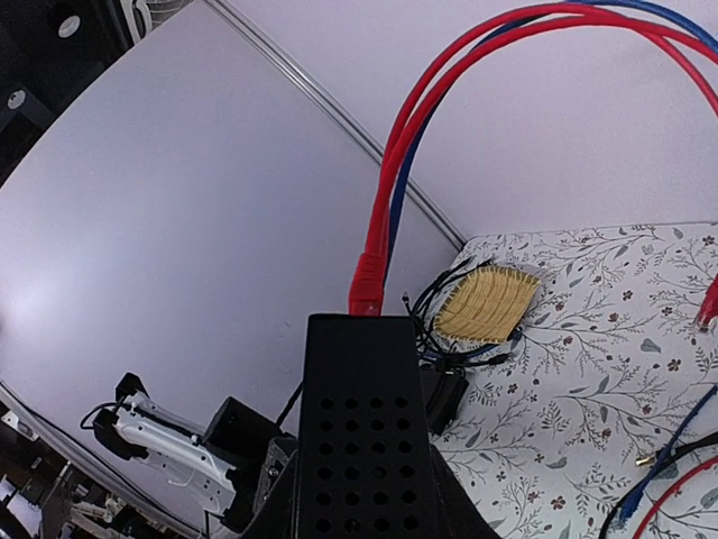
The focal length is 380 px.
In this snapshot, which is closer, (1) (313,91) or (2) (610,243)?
(2) (610,243)

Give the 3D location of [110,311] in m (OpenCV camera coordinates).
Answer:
(-0.539, 0.094, 0.700)

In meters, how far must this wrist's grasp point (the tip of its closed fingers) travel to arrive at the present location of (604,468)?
0.373

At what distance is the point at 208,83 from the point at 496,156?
64.3 cm

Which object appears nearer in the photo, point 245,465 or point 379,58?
point 245,465

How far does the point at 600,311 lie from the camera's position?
1.533ft

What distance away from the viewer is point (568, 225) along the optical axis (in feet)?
2.108

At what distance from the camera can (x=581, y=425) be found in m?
0.374

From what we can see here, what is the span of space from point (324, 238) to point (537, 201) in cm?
47.0

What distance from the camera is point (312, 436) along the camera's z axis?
0.068 metres

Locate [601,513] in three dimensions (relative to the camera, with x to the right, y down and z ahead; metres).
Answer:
(0.241, 0.246, 0.275)

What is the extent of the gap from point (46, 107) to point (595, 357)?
11.952 feet

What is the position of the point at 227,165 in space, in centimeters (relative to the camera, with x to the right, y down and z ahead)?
(-29.4, -22.4, 78.7)

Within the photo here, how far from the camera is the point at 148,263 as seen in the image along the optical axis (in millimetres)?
730

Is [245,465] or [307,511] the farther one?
[245,465]

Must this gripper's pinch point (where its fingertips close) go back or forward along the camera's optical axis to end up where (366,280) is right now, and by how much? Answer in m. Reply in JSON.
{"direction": "forward", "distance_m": 0.020}

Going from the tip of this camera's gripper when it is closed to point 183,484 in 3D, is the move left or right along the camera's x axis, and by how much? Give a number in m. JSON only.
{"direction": "left", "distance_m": 0.286}

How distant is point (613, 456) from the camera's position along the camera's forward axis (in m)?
0.312

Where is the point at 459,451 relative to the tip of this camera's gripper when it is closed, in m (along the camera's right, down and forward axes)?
(0.139, 0.209, 0.397)

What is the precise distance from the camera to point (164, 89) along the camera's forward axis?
28.34 inches

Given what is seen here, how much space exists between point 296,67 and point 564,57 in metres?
0.624

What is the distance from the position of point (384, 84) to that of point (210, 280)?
0.540 meters

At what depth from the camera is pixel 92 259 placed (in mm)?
682

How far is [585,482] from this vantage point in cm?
31.7

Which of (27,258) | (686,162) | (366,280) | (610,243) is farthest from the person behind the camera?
(27,258)

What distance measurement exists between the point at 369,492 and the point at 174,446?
1.417ft

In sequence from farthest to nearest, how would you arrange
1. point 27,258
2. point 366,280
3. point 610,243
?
point 27,258 → point 610,243 → point 366,280
